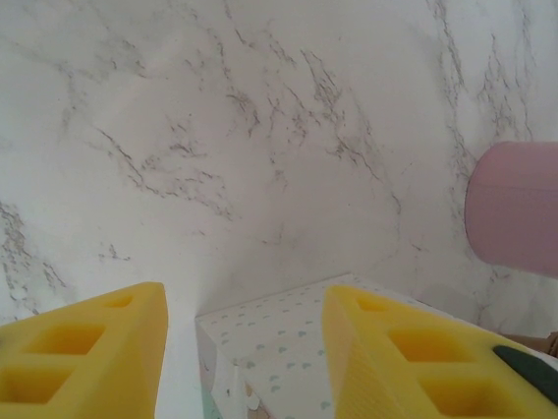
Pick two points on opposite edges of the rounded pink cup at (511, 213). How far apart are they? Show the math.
Actual size ≈ 9.9 cm
Endpoints: (511, 142), (511, 267)
Size in pixels = 267 − 142 = 125 px
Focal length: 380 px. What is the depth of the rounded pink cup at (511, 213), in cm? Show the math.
Depth = focal length × actual size ÷ size in pixels = 380 × 9.9 ÷ 125 = 30.1 cm
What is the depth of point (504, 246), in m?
0.29
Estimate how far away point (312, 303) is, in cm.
21.6
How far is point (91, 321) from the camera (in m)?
0.07
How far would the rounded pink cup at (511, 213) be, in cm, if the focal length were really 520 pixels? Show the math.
Depth = focal length × actual size ÷ size in pixels = 520 × 9.9 ÷ 125 = 41.2 cm
